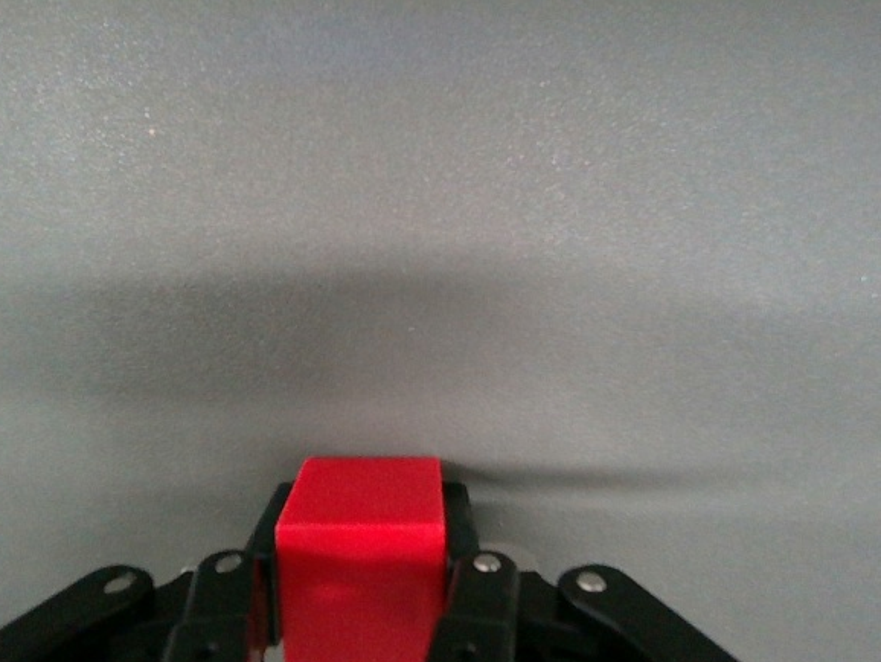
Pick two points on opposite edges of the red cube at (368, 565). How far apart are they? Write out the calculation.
Real size ≈ 3.4 cm
Opposite edges: (278, 565), (444, 565)
Size in the image = 444 − 278 = 166 px
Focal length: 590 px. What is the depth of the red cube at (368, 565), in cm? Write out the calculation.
Depth = focal length × real size ÷ size in the image = 590 × 3.4 ÷ 166 = 12.1 cm
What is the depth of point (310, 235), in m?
0.147
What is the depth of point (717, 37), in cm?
13.6
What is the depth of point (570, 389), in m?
0.149
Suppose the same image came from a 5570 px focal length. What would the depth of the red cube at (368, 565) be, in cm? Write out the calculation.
Depth = focal length × real size ÷ size in the image = 5570 × 3.4 ÷ 166 = 114.1 cm
